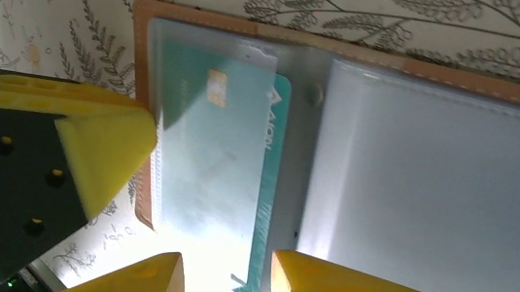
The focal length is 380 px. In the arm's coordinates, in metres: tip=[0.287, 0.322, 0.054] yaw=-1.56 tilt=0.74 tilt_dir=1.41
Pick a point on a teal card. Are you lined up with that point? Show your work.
Teal card: at (221, 144)
Going straight down, the gripper lands at: (303, 210)
Error right in the image ≈ -0.030 m
Error up in the image ≈ 0.016 m
Image right, in the arm's axes = (cos(yaw), sin(yaw)) = (cos(-1.56), sin(-1.56)) = (0.011, -1.000)
Image up, in the arm's axes = (-sin(yaw), cos(yaw)) = (1.000, 0.011)
Move = error right · image right + error up · image up = -0.030 · (0.011, -1.000) + 0.016 · (1.000, 0.011) = (0.016, 0.030) m
Goal = tip + move = (0.287, 0.322) + (0.016, 0.030) = (0.303, 0.352) m
Length of the move = √(0.016² + 0.030²) = 0.034 m
Lined up (within 0.02 m)? 0.034 ≥ 0.02, so no
